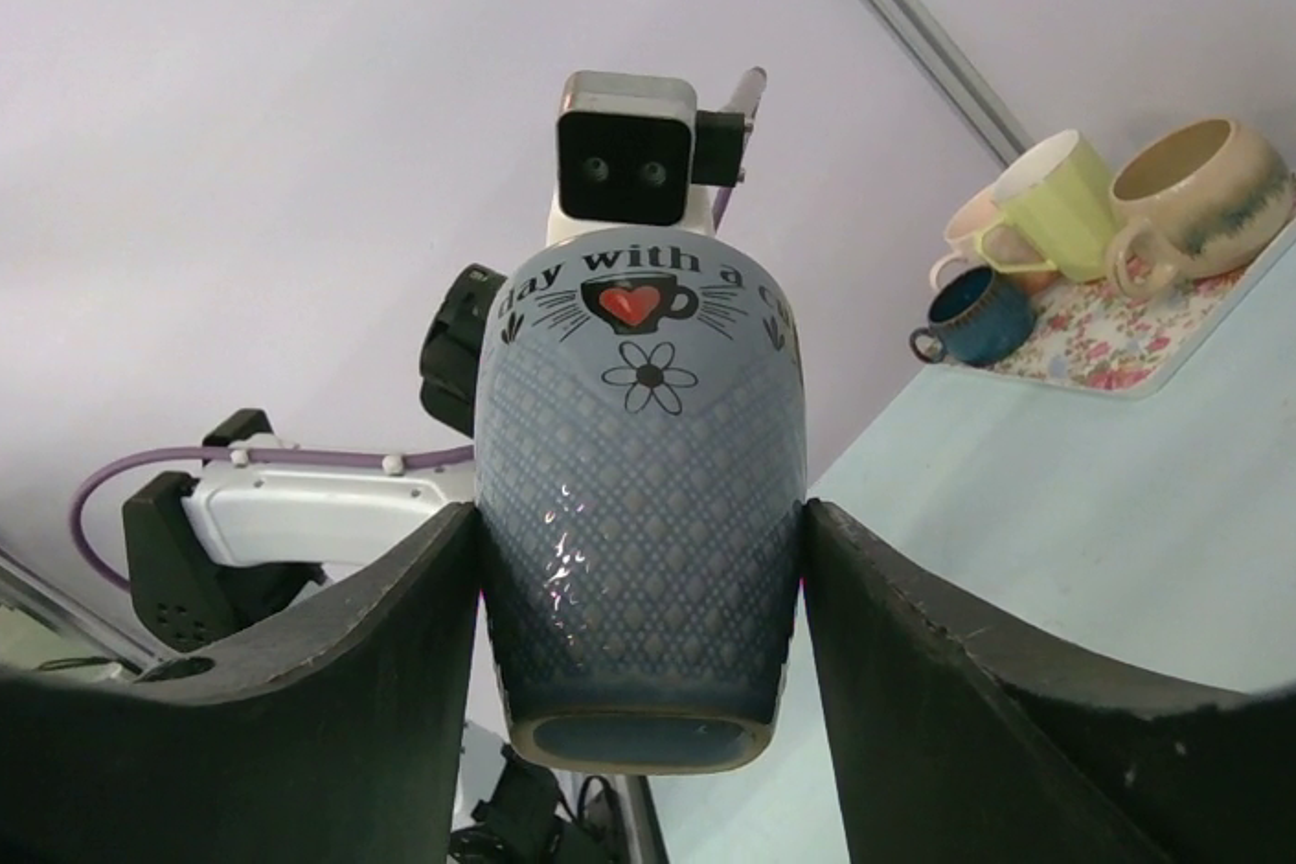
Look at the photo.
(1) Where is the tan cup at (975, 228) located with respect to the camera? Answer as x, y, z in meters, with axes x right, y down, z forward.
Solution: [0.294, -0.177, 0.709]
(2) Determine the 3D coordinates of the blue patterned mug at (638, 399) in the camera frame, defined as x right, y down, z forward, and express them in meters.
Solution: [-0.001, -0.004, 0.126]
